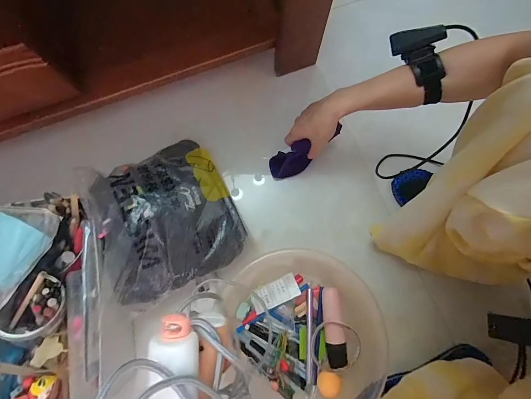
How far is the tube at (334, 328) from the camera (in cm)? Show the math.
Edges: (329, 287), (339, 369)
Real size: about 14.7 cm
Size in pixels = sqrt((339 - 329)^2 + (369 - 287)^2) = 83 px
Focal length: about 290 px
Depth = focal length * real size / size in pixels = 290 * 14.7 / 83 = 51.4 cm
